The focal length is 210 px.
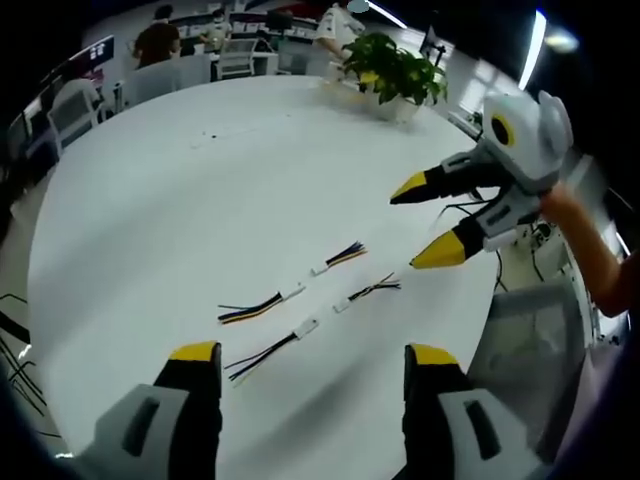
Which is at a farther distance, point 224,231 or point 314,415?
point 224,231

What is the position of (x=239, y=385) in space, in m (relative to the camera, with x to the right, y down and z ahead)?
(-0.069, 0.125, 0.147)

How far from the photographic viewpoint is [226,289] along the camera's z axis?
197 millimetres

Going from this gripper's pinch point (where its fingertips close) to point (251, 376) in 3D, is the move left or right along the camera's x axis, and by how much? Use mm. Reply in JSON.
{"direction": "left", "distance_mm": 56}

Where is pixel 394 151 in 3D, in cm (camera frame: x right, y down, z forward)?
(20.1, -24.3, 47.5)

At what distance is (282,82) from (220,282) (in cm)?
94.1

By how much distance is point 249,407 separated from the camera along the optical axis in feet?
0.449

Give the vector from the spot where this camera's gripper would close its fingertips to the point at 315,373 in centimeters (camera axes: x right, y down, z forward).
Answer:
(0.1, 6.9, 4.5)

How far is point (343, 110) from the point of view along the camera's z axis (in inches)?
23.30

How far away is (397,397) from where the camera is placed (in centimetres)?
16.4

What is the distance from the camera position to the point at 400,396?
165 millimetres

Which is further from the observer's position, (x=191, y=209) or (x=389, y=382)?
(x=191, y=209)

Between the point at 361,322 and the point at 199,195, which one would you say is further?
the point at 199,195

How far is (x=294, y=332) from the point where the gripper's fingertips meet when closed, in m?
0.071

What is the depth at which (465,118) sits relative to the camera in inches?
120.37

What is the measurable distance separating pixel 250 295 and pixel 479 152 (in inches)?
10.83

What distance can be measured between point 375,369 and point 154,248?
28.4 cm

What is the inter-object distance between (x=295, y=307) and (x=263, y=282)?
0.139 feet

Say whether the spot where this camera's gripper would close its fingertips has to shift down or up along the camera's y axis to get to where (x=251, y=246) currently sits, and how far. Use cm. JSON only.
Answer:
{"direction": "up", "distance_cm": 4.9}

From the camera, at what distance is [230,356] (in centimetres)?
16.1

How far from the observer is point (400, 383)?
0.173 metres

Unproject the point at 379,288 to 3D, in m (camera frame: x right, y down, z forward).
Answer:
(0.074, 0.051, 0.236)

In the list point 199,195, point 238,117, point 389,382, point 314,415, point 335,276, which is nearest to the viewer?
point 314,415

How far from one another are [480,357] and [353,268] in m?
0.252

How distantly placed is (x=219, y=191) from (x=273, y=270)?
147 mm

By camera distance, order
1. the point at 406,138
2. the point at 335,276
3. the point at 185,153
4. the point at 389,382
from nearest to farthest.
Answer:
the point at 389,382, the point at 335,276, the point at 185,153, the point at 406,138

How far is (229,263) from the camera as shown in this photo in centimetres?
21.3
